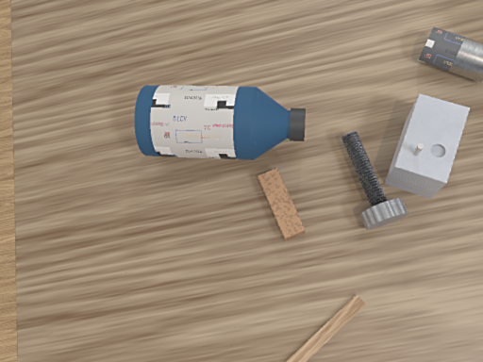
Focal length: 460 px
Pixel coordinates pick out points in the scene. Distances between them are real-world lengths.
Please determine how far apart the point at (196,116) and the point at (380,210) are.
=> 18 centimeters
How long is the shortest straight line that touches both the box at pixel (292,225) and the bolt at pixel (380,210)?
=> 5 centimeters
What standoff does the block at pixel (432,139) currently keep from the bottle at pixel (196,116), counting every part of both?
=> 8 centimeters
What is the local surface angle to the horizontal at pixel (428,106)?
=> 0°
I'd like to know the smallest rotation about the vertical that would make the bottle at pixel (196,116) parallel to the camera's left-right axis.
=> 5°
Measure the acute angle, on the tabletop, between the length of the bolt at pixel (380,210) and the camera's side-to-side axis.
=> 72°
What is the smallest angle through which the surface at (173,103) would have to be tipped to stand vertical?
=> 84°
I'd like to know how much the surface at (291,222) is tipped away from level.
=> 0°
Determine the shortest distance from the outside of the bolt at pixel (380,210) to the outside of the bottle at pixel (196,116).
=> 3 centimeters
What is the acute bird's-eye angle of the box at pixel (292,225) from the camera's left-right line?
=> 68°
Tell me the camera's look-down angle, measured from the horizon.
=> 72°
